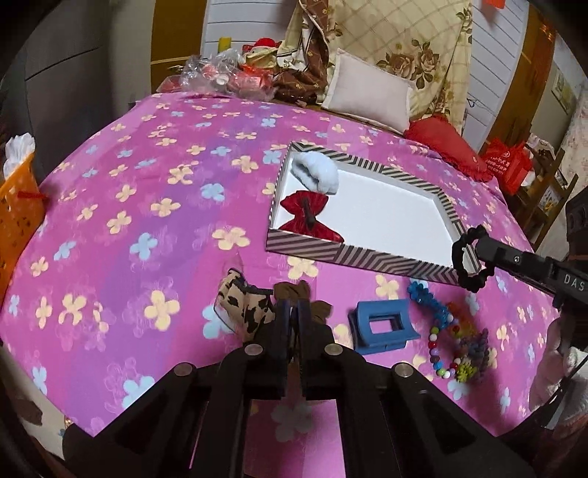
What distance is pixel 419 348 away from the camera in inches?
8.21

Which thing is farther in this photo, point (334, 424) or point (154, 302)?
point (154, 302)

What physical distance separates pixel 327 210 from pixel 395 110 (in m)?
0.819

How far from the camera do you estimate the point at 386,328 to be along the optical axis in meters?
0.221

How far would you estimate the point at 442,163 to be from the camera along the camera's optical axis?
0.639 meters

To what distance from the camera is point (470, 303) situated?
0.859 ft

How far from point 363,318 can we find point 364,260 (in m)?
0.074

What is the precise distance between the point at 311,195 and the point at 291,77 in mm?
751

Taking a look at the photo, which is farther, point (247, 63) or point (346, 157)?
point (247, 63)

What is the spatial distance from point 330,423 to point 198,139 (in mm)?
511

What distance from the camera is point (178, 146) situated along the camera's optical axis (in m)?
0.379

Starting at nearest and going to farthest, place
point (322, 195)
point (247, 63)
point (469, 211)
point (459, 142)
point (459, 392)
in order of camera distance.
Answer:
point (459, 392)
point (322, 195)
point (469, 211)
point (459, 142)
point (247, 63)

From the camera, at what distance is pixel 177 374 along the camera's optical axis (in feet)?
0.201

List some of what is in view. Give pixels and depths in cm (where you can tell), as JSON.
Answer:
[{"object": "brown scrunchie", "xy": [294, 290]}, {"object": "red bow", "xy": [307, 217], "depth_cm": 27.3}, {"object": "blue bead bracelet", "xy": [430, 301]}, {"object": "leopard-print hair bow", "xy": [242, 307]}]

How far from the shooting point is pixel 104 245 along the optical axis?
0.212m

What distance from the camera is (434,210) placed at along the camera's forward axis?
0.394m

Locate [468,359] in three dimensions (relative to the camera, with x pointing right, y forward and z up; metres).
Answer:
(0.214, 0.191, -0.137)

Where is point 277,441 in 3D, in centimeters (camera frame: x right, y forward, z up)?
(-1.4, 13.5, -16.0)
